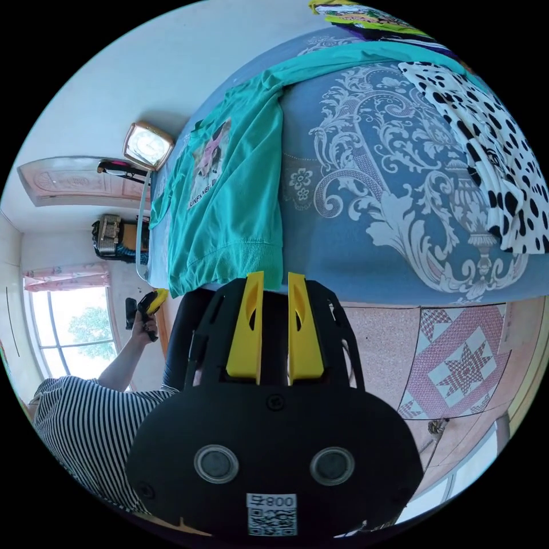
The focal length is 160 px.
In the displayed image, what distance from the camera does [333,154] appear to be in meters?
0.220

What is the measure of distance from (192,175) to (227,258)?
555 millimetres

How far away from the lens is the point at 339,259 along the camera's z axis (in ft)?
0.738

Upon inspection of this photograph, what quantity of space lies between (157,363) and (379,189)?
178.11 inches

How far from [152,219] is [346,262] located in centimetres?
137.5

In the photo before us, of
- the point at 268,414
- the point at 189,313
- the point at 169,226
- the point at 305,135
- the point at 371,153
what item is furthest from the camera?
the point at 169,226

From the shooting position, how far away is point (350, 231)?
21.0cm

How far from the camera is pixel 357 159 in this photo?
7.67 inches

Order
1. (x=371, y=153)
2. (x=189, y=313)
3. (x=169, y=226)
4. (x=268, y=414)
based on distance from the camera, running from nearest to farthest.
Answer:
(x=268, y=414), (x=371, y=153), (x=189, y=313), (x=169, y=226)

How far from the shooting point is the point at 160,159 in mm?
948

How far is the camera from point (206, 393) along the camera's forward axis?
4.6cm

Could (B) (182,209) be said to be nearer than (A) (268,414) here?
No

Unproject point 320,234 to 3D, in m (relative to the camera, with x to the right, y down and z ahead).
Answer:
(0.069, -0.071, 0.241)

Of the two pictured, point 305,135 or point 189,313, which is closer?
point 305,135

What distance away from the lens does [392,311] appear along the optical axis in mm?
702

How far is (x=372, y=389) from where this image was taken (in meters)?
0.753

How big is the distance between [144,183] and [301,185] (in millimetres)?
1657

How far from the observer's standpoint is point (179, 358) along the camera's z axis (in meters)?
0.436

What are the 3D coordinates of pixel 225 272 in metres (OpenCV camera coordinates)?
(-0.118, -0.016, 0.355)

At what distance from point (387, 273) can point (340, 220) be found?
10.2cm

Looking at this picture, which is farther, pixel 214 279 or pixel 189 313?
pixel 189 313

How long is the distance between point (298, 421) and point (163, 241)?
1.108 meters

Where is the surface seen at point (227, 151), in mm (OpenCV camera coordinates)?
(-149, -382, 381)
